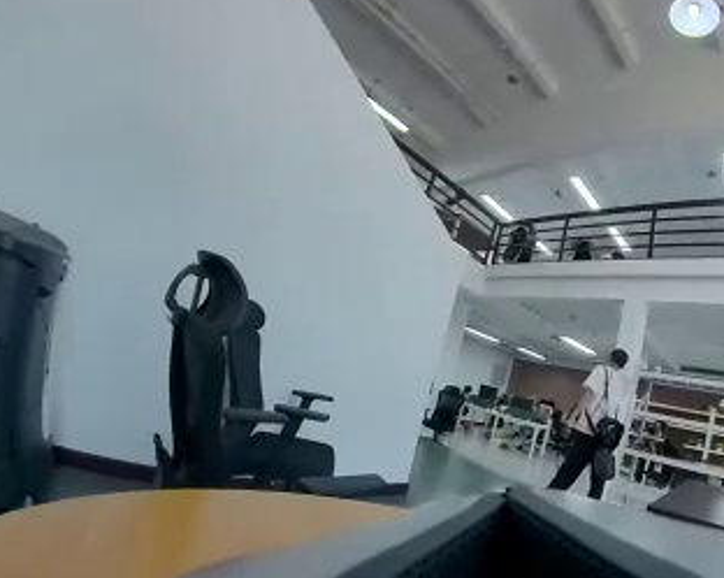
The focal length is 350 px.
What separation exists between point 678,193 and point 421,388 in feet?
20.96

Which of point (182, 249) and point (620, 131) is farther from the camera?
point (620, 131)

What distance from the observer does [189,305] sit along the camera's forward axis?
6.517 feet

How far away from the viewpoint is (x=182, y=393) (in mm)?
1034

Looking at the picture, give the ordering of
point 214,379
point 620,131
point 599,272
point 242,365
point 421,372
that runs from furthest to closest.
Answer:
point 620,131 → point 599,272 → point 421,372 → point 242,365 → point 214,379

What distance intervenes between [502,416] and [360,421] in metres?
4.68

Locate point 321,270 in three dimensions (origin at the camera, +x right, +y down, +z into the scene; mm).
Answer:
(-267, -122, 2431)

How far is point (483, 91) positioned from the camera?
240.18 inches

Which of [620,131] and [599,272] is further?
[620,131]

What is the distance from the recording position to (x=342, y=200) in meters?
2.51

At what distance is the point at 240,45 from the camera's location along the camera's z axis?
209.4 cm

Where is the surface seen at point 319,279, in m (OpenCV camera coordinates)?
(-0.280, -0.061, 2.419)

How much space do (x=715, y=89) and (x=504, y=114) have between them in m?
4.02

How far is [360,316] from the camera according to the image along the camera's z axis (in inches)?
101.54

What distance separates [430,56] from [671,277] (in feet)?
17.72

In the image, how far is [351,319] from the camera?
254.0cm

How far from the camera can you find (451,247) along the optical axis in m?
3.07

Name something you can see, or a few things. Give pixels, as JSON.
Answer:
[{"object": "person", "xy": [592, 423]}]
